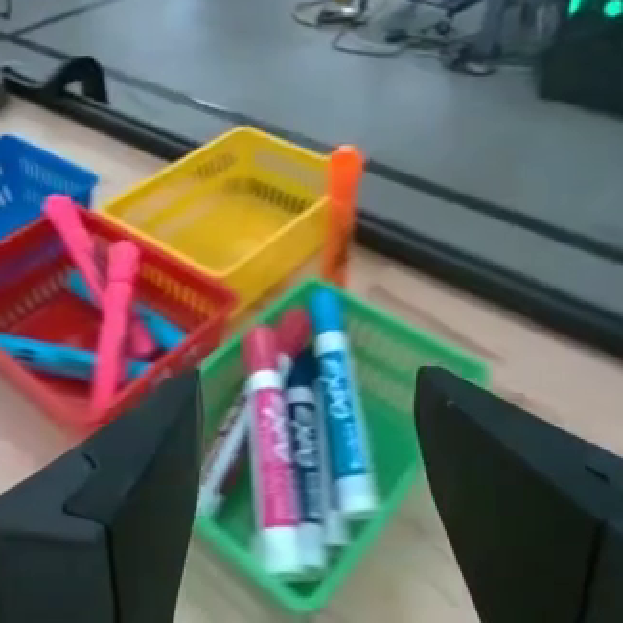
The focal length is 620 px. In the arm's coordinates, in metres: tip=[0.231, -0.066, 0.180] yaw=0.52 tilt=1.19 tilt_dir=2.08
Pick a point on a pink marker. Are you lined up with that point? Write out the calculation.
Pink marker: at (275, 491)
Spot straight below the gripper: below the image
Gap right in the image ≈ 0.002 m
Gap up in the image ≈ 0.067 m
Image right, in the arm's axes = (cos(yaw), sin(yaw)) = (cos(0.52), sin(0.52)) = (0.868, 0.497)
Image up, in the arm's axes = (-sin(yaw), cos(yaw)) = (-0.497, 0.868)
Move = gap right × image right + gap up × image up = 0.002 × (0.868, 0.497) + 0.067 × (-0.497, 0.868) = (-0.032, 0.059) m
Goal = tip + move = (0.231, -0.066) + (-0.032, 0.059) = (0.199, -0.007) m
Length of the move = √((-0.032)² + 0.059²) = 0.067 m
Lined up (within 0.02 m)? 0.067 ≥ 0.02, so no
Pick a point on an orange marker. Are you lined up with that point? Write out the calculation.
Orange marker: at (347, 156)
Spot straight below the gripper: below the image
Gap right in the image ≈ 0.044 m
Gap up in the image ≈ 0.226 m
Image right, in the arm's axes = (cos(yaw), sin(yaw)) = (cos(0.52), sin(0.52)) = (0.868, 0.497)
Image up, in the arm's axes = (-sin(yaw), cos(yaw)) = (-0.497, 0.868)
Move = gap right × image right + gap up × image up = 0.044 × (0.868, 0.497) + 0.226 × (-0.497, 0.868) = (-0.074, 0.218) m
Goal = tip + move = (0.231, -0.066) + (-0.074, 0.218) = (0.157, 0.152) m
Length of the move = √((-0.074)² + 0.218²) = 0.230 m
Lined up (within 0.02 m)? 0.230 ≥ 0.02, so no
